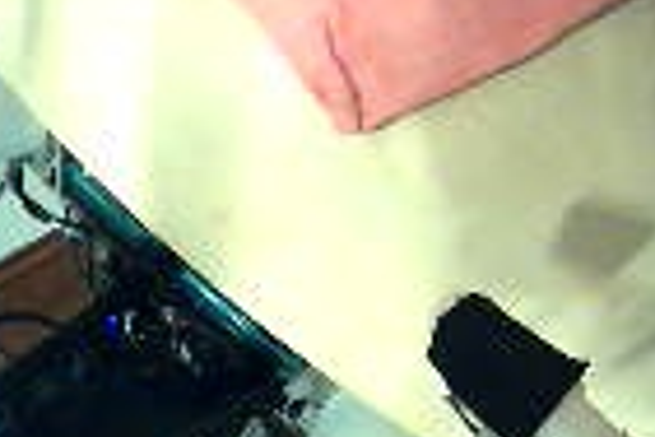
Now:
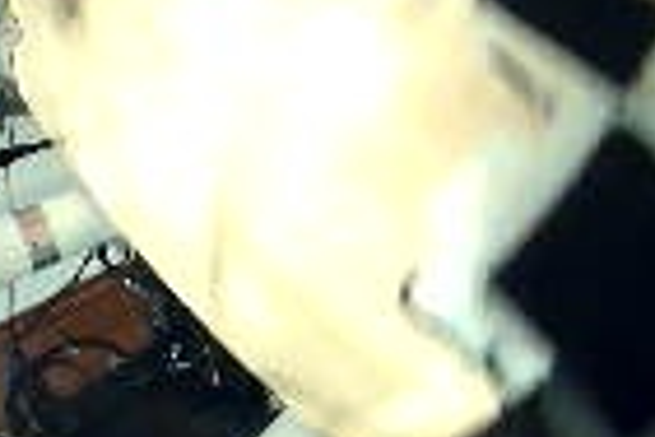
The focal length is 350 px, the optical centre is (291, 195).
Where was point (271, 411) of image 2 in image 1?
[291, 401]
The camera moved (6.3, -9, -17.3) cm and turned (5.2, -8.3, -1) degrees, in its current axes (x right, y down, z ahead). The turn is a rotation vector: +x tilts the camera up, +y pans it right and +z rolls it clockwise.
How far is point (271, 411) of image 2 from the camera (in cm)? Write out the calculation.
In image 1: (291, 401)
Lens distortion: too large to triangulate
Depth: about 43.6 cm
